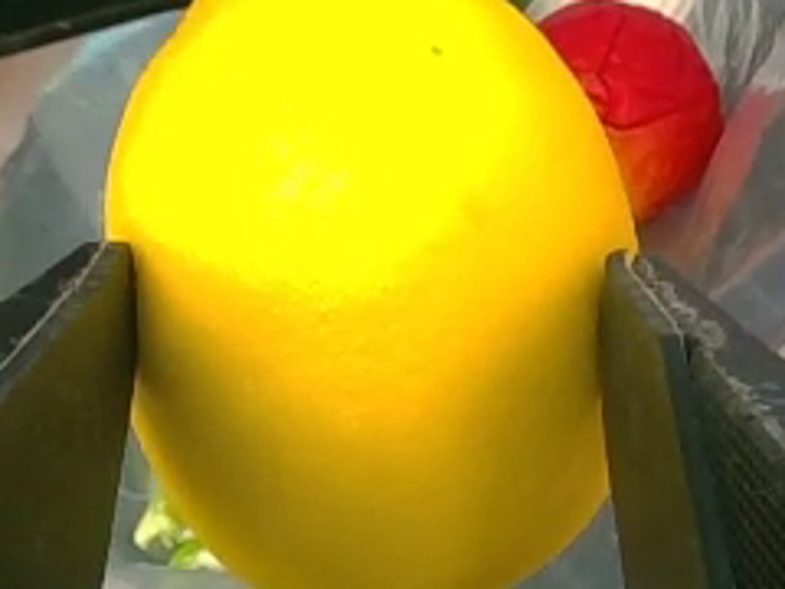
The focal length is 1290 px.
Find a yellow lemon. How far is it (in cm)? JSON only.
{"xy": [367, 211], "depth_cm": 13.1}
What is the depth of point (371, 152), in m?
0.133
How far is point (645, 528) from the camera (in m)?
0.123
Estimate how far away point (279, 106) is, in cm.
13.6
